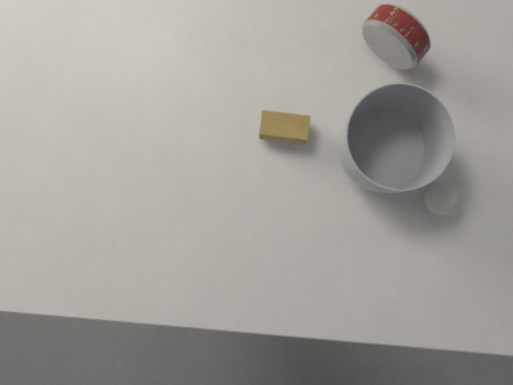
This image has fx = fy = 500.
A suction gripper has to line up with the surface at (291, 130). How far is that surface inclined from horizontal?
Approximately 0°.

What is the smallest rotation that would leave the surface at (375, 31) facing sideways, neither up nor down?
Approximately 1°.

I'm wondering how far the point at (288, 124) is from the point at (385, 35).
Approximately 16 cm.

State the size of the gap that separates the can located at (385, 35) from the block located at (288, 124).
Approximately 13 cm.

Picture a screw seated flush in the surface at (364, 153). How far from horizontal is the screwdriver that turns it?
Approximately 90°.

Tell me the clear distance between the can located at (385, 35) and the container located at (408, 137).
Approximately 4 cm.

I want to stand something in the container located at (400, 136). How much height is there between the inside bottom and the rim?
Approximately 9 cm.

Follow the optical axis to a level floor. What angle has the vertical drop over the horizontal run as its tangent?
Approximately 86°.

